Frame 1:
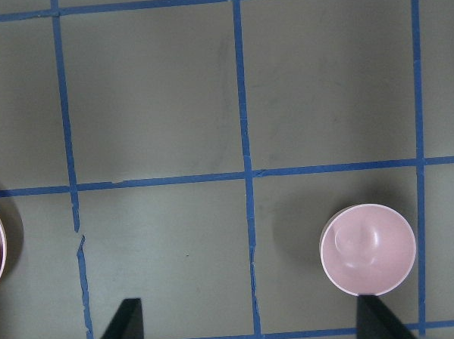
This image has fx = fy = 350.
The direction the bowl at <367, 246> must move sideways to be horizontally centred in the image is left.
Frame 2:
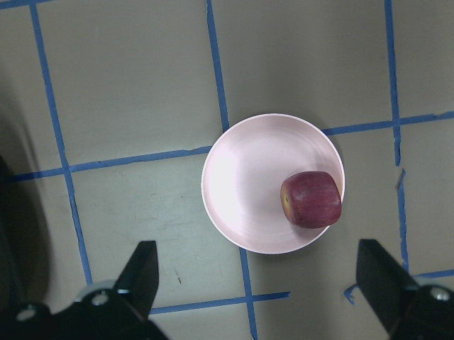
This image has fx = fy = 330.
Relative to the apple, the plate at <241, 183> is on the left in the image.
